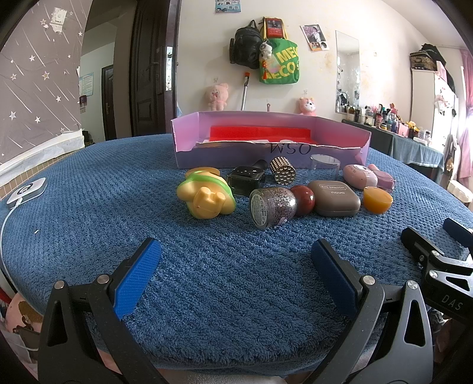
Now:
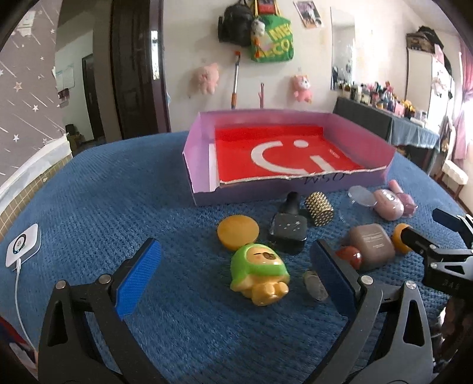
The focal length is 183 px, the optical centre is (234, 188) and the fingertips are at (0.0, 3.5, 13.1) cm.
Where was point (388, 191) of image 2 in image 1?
[361, 166]
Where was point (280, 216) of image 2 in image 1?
[240, 167]
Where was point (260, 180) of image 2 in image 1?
[228, 142]
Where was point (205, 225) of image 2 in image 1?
[181, 178]
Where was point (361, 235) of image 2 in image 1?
[319, 184]
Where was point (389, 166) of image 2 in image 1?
[366, 151]
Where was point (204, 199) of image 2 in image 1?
[185, 162]
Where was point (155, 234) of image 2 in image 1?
[139, 181]
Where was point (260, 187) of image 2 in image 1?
[231, 153]
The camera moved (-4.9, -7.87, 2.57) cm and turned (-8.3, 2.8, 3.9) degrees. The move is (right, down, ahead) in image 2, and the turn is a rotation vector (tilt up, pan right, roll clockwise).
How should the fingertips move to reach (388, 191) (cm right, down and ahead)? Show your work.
Same point in image 1: (361, 166)
Lens distortion: too large to triangulate
Depth by eye ≈ 18.5 cm
Right of the camera ≈ 21.2 cm
Down from the camera ≈ 0.5 cm
From the fingertips = (right, down, depth) - fingertips = (21.2, 0.5, 18.5) - (0.0, 3.5, 13.1) = (21.2, -3.0, 5.4) cm
Between the fingers? no
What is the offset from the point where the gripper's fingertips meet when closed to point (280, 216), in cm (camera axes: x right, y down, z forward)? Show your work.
Same point in image 1: (240, 167)
Lens distortion: small
Corrected for the turn = (240, 167) rotated by (8.3, -2.8, -3.9) degrees = (229, 139)
Parallax in y = 139 - 216 = -77 px
Pixels from centre = 139 - 188 = -49 px
Depth = (focal length × move down - pixels from centre × move ahead) / parallax = (183 × (-7.87) - (-49) × 2.57) / (-77) = (-1440.21 - (-125.93)) / (-77) = -1314.28 / (-77) = 17.1 cm
Right of the camera = (x - centre x) × depth / focal length = (280 - 234) × 17.1 / 183 = 4.3 cm
Down from the camera = (y - centre y) × depth / focal length = (216 - 188) × 17.1 / 183 = 2.6 cm
From the fingertips = (right, down, depth) - fingertips = (4.3, 2.6, 17.1) - (0.0, 3.5, 13.1) = (4.3, -0.9, 4.0) cm
Between the fingers? no
